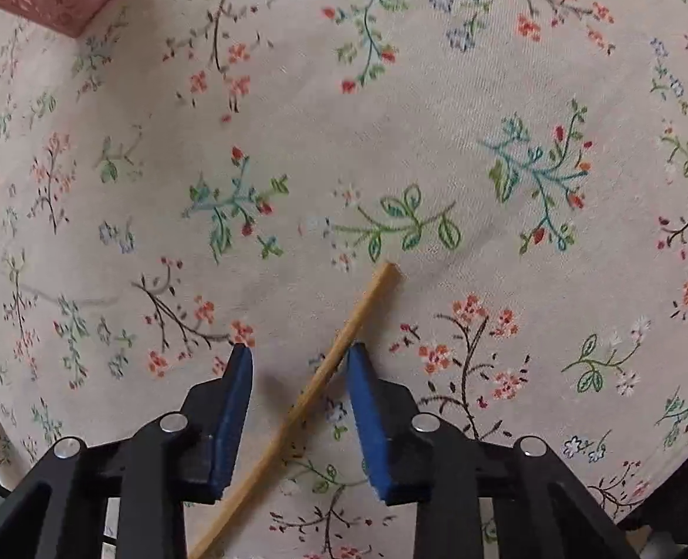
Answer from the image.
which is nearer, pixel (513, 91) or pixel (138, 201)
Pixel (513, 91)

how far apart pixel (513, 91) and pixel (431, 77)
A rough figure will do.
3 cm

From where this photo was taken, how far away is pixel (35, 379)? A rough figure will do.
16 cm

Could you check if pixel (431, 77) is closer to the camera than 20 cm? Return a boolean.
True

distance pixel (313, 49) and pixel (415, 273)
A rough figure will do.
9 cm

